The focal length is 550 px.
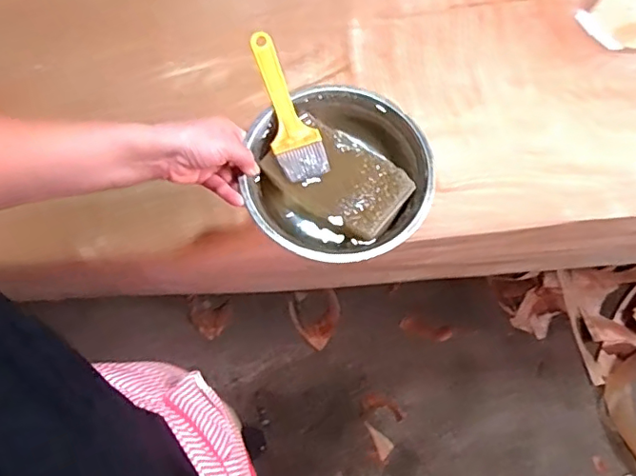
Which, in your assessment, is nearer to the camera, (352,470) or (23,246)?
(23,246)

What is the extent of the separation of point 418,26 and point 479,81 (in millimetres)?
111

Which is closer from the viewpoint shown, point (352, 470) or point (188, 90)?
point (188, 90)

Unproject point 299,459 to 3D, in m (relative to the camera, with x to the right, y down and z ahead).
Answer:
(-0.044, 0.527, 1.302)

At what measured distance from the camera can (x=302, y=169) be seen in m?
0.540

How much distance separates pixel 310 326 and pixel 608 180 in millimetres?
831

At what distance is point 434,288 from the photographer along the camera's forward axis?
1424mm

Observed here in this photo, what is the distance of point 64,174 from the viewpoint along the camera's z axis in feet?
1.434

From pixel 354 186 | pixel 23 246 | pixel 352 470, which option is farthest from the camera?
pixel 352 470

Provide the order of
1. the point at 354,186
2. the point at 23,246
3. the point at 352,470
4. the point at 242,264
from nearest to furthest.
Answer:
1. the point at 354,186
2. the point at 23,246
3. the point at 242,264
4. the point at 352,470

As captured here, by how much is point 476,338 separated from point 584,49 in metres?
0.838

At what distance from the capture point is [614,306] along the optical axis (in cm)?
140.8

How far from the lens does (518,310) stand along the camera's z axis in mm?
1415

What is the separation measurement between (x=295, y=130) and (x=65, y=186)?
0.224m

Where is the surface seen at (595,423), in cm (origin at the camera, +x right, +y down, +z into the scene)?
(68.1, 45.5, 134.2)

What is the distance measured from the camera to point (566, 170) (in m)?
0.716

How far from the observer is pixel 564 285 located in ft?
4.670

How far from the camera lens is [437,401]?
4.455 feet

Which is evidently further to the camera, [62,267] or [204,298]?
[204,298]

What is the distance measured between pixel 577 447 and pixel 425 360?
16.33 inches

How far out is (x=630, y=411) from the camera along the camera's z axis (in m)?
1.349

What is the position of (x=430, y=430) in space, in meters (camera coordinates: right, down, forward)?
(0.275, 0.471, 1.335)

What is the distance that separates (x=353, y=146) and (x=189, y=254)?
296mm
